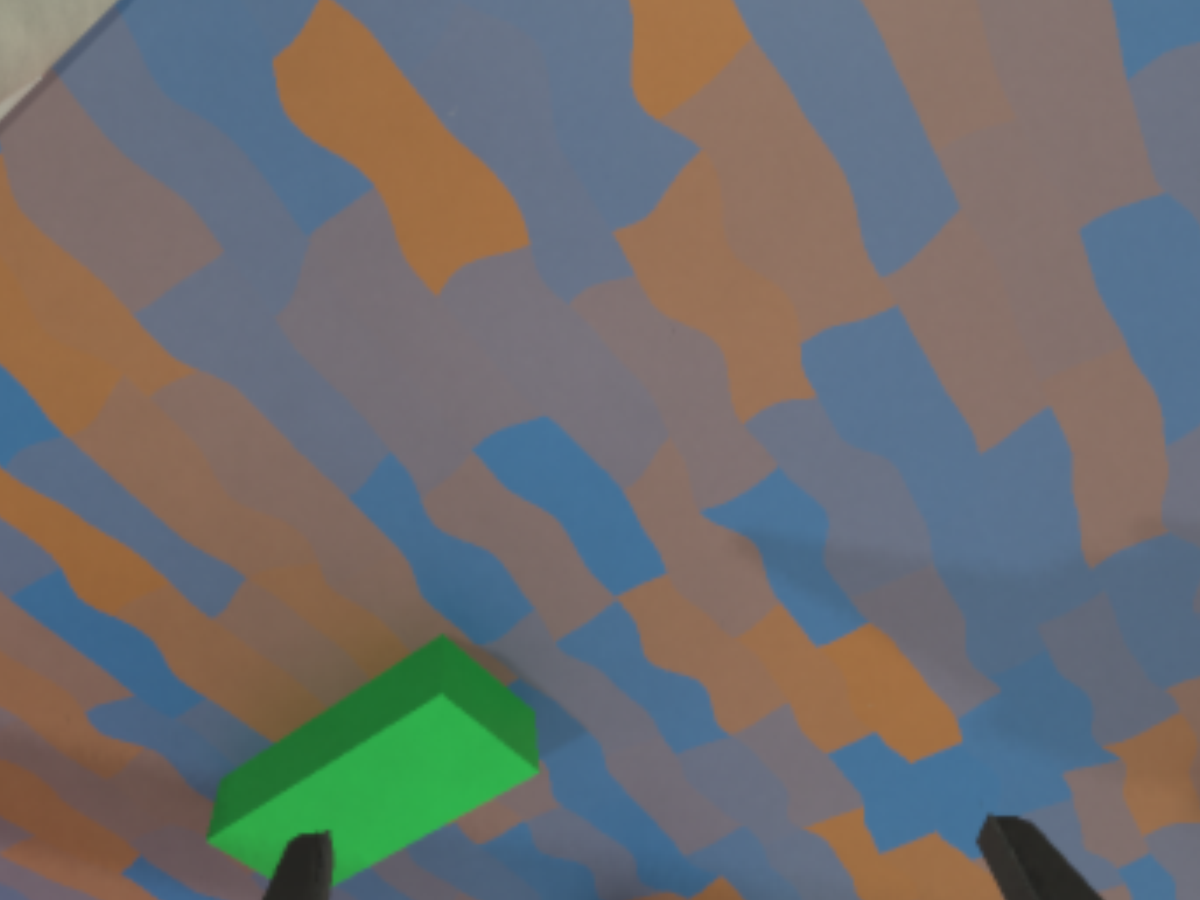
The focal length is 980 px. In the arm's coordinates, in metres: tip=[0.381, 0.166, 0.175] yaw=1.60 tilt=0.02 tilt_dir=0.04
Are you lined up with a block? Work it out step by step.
Block: pixel (383, 765)
Going straight down, the gripper lands at: (572, 402)
Gap right in the image ≈ -0.051 m
Gap up in the image ≈ -0.099 m
Image right, in the arm's axes = (cos(yaw), sin(yaw)) = (cos(1.60), sin(1.60)) = (-0.029, 1.000)
Image up, in the arm's axes = (-sin(yaw), cos(yaw)) = (-1.000, -0.029)
Move = gap right × image right + gap up × image up = -0.051 × (-0.029, 1.000) + (-0.099) × (-1.000, -0.029) = (0.100, -0.048) m
New position = tip + move = (0.381, 0.166) + (0.100, -0.048) = (0.481, 0.118) m
Length of the move = √(0.100² + (-0.048)²) = 0.111 m
Lined up (within 0.02 m)? 0.111 ≥ 0.02, so no
